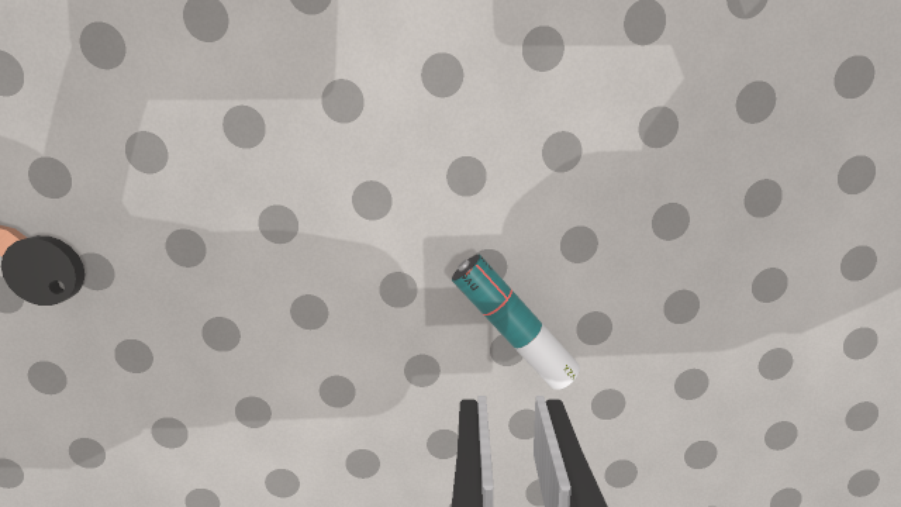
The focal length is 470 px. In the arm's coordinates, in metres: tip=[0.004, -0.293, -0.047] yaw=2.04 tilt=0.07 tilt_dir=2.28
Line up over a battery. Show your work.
Battery: pixel (515, 321)
Going straight down, the gripper lands at: (491, 354)
Offset right in the picture ~ 0.006 m
Offset up in the picture ~ 0.014 m
Picture right, in the arm's axes = (cos(yaw), sin(yaw)) = (cos(2.04), sin(2.04)) = (-0.452, 0.892)
Picture up, in the arm's axes = (-sin(yaw), cos(yaw)) = (-0.892, -0.452)
Move = offset right * picture right + offset up * picture up = 0.006 * (-0.452, 0.892) + 0.014 * (-0.892, -0.452) = (-0.015, -0.001) m
Goal = tip + move = (0.004, -0.293) + (-0.015, -0.001) = (-0.011, -0.294) m
Length of the move = sqrt((-0.015)**2 + (-0.001)**2) = 0.015 m
Lined up already (within 0.02 m)? 0.015 < 0.02, so yes
